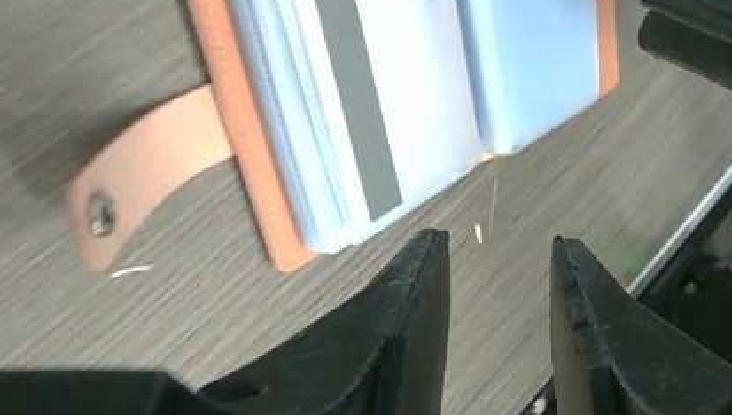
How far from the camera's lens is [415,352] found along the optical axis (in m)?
0.093

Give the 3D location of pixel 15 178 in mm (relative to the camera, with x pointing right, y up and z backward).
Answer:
(-78, 7, -191)

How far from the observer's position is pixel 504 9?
0.797ft

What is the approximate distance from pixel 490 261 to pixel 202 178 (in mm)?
122

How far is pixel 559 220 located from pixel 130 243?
0.170 meters

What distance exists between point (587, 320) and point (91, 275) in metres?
0.151

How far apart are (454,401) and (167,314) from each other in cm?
13.0

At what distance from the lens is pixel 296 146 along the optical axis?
8.44 inches

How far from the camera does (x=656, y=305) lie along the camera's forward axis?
356 millimetres

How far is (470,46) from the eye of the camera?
24.0 cm

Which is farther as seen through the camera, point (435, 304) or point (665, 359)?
point (435, 304)

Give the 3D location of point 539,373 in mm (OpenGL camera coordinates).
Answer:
(77, -73, -335)

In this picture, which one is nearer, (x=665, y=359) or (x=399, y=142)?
(x=665, y=359)

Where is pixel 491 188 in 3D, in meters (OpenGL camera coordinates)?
(0.047, 0.007, -0.281)

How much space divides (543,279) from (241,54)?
16.9cm

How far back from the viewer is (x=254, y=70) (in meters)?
0.204

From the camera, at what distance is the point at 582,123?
0.299 m

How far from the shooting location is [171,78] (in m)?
0.203

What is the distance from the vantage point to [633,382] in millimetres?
71

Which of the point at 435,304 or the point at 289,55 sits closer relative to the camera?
the point at 435,304

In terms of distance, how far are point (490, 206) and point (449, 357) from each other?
0.060 m

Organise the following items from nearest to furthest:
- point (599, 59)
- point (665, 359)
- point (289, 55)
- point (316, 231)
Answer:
point (665, 359) < point (289, 55) < point (316, 231) < point (599, 59)

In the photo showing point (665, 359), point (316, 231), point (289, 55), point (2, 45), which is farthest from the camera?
point (316, 231)
